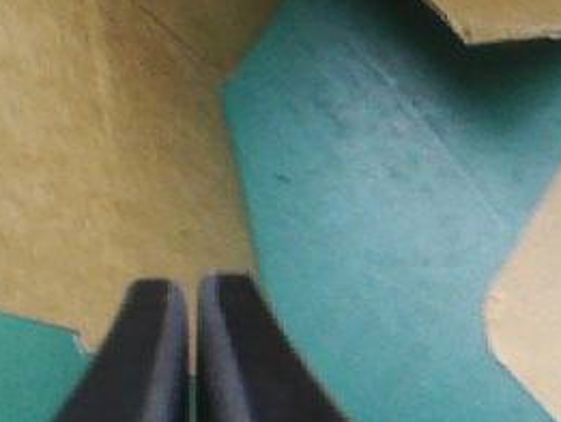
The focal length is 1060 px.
[INFO] depth of point <516, 336>: 12.1 inches
[INFO] depth of point <536, 289>: 12.2 inches
[INFO] depth of point <306, 386>: 3.7 inches
